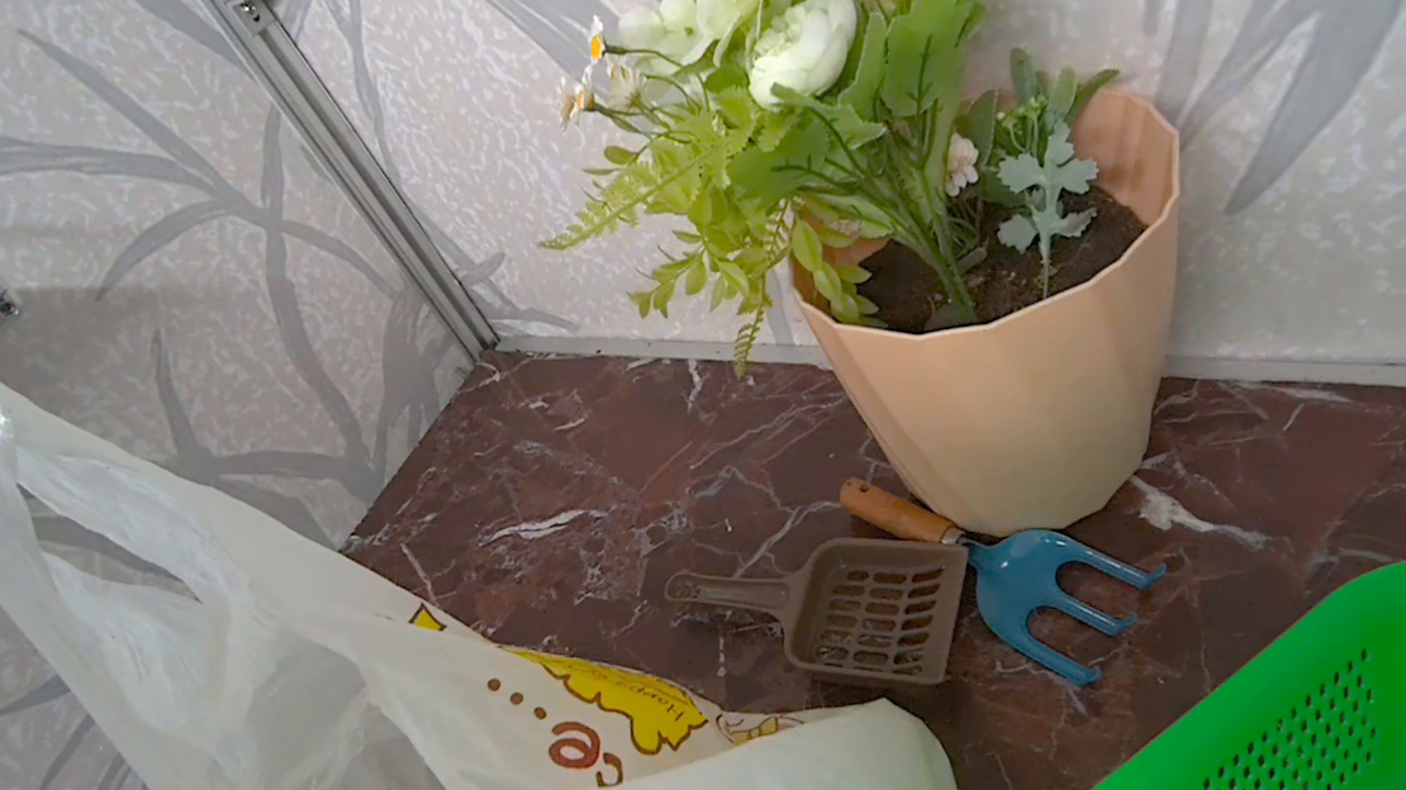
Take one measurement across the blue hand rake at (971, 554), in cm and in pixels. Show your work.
Real size ≈ 17.9 cm
Opposite edges: (845, 482), (1113, 635)
Apparent size = √((1113 - 845)² + (635 - 482)²) = 309 px
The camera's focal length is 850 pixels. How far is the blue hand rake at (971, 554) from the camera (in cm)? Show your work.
Depth = focal length · real size / apparent size = 850 · 17.9 / 309 = 49.2 cm
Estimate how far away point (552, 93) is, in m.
0.67
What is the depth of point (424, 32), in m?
0.69
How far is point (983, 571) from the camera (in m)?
0.50
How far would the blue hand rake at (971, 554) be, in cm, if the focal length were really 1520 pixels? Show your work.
Depth = focal length · real size / apparent size = 1520 · 17.9 / 309 = 88.1 cm
